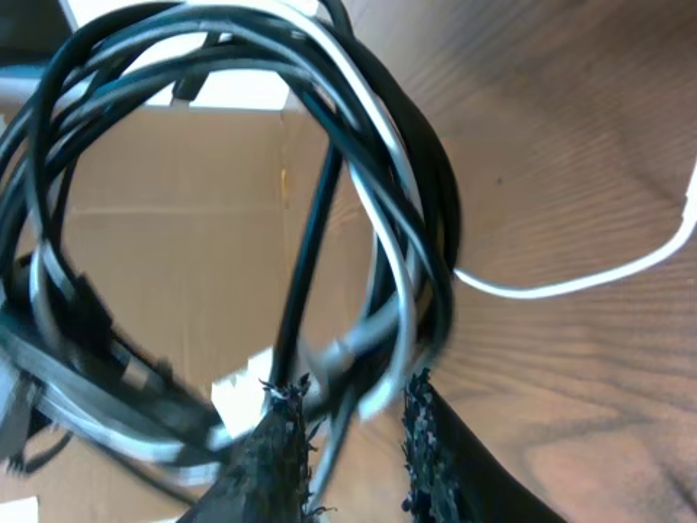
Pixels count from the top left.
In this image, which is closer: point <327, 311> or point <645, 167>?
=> Point <645, 167>.
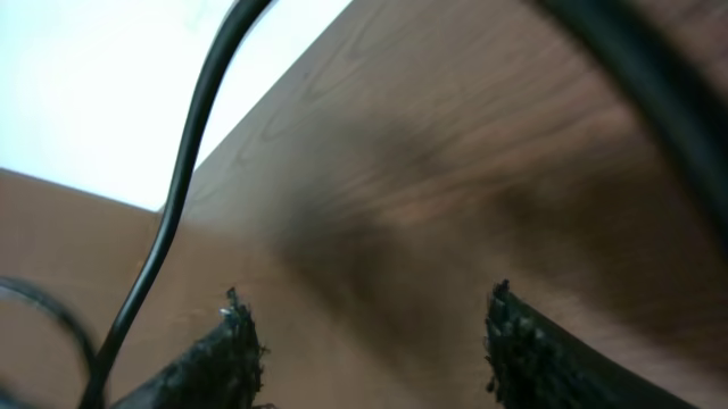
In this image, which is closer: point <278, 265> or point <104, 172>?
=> Point <278, 265>.
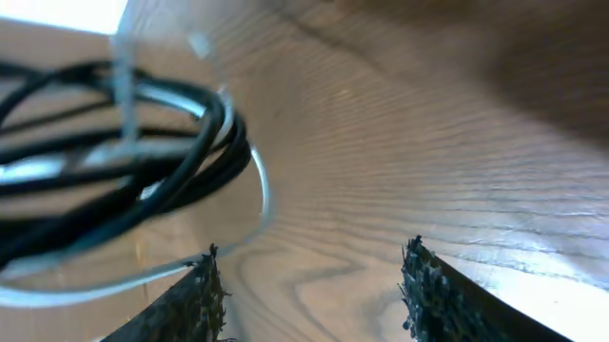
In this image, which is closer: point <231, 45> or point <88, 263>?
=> Point <231, 45>.
